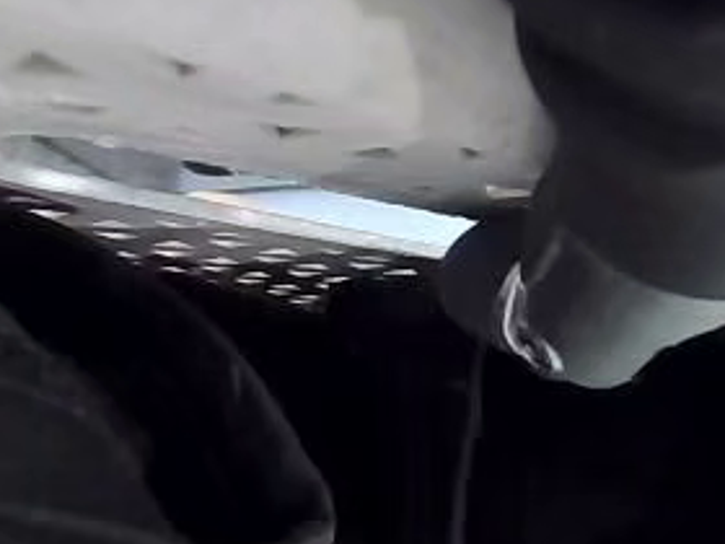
1. distance the spot at (x=477, y=237) and the spot at (x=700, y=317)
Use cm.
3.1 cm
2. distance from camera to the spot at (x=45, y=138), in cm?
7.9 cm
3. Between the spot at (x=508, y=123) and the spot at (x=695, y=229), how far is it, in cm?
2.0 cm
4. What's the front-to-back distance from the spot at (x=700, y=317) to the spot at (x=477, y=237), relative to the camera, in cm?
2.1 cm
5. The spot at (x=532, y=361) or the spot at (x=695, y=229), which one's closer?
the spot at (x=695, y=229)
6. What is the distance between the camera and the spot at (x=633, y=81), in cm?
5.6 cm
7. Tell me how far into the scene the spot at (x=508, y=123) sits, measured from the camera. Use cm.
7.5 cm
